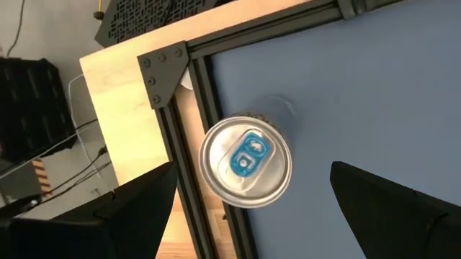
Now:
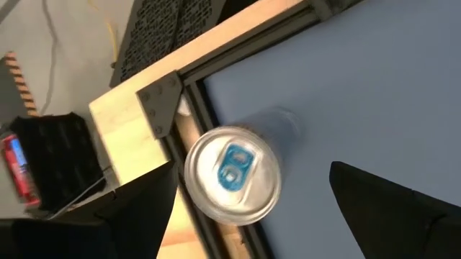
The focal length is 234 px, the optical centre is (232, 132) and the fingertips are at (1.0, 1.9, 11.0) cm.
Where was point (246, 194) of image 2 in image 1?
[256, 180]
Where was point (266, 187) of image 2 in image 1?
[276, 176]
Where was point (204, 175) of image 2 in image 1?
[215, 159]
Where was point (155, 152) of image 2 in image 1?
[149, 120]
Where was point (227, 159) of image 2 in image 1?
[243, 147]
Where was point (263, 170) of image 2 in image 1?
[276, 160]
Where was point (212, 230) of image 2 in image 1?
[196, 203]
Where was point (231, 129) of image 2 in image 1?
[250, 120]
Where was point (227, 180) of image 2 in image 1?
[239, 166]
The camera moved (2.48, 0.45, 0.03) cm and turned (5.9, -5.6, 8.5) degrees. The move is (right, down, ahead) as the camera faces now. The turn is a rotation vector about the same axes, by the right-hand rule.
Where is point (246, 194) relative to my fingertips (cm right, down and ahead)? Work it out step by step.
Same point in image 1: (256, 180)
Lens distortion: small
Without the rotation = (256, 180) rotated by (-5.9, 5.6, -8.5) degrees = (289, 201)
Shift in x = 289 - 246 = 43 px
Pixels from centre = 289 - 232 = 57 px
Depth = (focal length * move right - pixels from centre * move ahead) / shift = (234 * 2.48 - 57 * 0.03) / 43 = (580.32 - 1.71) / 43 = 578.61 / 43 = 13.5 cm
Right of the camera = (x - centre x) * depth / focal length = (246 - 232) * 13.5 / 234 = 0.8 cm
Down from the camera = (y - centre y) * depth / focal length = (194 - 132) * 13.5 / 234 = 3.6 cm
From the fingertips = (right, down, depth) - fingertips = (0.8, 3.6, 13.5) - (1.0, 1.9, 11.0) = (-0.2, 1.7, 2.5) cm
Between the fingers? no
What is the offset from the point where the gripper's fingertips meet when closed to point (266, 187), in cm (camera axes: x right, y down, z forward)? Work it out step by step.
Same point in image 1: (276, 176)
Lens distortion: small
Without the rotation = (276, 176) rotated by (-5.9, 5.6, -8.5) degrees = (310, 194)
Shift in x = 310 - 266 = 44 px
Pixels from centre = 310 - 232 = 78 px
Depth = (focal length * move right - pixels from centre * move ahead) / shift = (234 * 2.48 - 78 * 0.03) / 44 = (580.32 - 2.34) / 44 = 577.98 / 44 = 13.1 cm
Right of the camera = (x - centre x) * depth / focal length = (266 - 232) * 13.1 / 234 = 1.9 cm
Down from the camera = (y - centre y) * depth / focal length = (187 - 132) * 13.1 / 234 = 3.1 cm
From the fingertips = (right, down, depth) - fingertips = (1.9, 3.1, 13.1) - (1.0, 1.9, 11.0) = (0.9, 1.2, 2.1) cm
Between the fingers? no
